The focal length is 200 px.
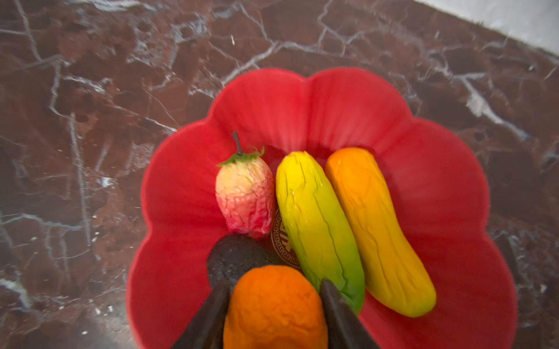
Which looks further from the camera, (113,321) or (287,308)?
(113,321)

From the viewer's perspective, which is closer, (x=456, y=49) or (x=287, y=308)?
(x=287, y=308)

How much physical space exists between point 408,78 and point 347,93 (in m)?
0.109

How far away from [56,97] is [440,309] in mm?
414

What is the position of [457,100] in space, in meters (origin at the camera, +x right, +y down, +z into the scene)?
(0.198, -0.075, 0.212)

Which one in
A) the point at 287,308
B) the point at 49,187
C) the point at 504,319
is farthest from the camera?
the point at 49,187

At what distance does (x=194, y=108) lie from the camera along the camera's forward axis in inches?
8.55

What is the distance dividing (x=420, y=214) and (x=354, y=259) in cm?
7.6

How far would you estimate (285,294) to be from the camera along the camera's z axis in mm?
77

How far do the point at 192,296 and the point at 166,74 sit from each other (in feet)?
0.720

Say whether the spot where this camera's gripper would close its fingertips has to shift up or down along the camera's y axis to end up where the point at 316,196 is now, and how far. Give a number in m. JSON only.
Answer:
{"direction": "up", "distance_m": 0.036}

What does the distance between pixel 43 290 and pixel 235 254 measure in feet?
0.627

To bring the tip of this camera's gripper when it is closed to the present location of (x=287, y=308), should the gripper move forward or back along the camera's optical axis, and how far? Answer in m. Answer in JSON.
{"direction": "back", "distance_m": 0.020}

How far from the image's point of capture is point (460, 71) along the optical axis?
220 millimetres

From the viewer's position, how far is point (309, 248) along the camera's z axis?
5.36 inches

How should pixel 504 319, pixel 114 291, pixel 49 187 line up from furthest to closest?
1. pixel 49 187
2. pixel 114 291
3. pixel 504 319

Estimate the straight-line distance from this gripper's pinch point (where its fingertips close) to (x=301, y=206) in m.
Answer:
0.060

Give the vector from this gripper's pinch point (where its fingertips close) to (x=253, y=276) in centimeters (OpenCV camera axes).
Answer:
(-0.7, -1.0, -1.0)

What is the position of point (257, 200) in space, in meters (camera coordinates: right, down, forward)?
(-0.011, 0.018, 0.148)

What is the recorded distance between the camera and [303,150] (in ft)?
0.641

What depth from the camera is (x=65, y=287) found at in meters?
0.177

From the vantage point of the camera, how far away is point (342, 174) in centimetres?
15.0

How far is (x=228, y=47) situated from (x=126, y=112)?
13.5 centimetres

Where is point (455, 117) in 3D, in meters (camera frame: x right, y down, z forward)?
(0.192, -0.056, 0.207)

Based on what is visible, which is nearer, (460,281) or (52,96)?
(460,281)

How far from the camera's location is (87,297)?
0.574 feet

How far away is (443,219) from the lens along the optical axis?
14.9cm
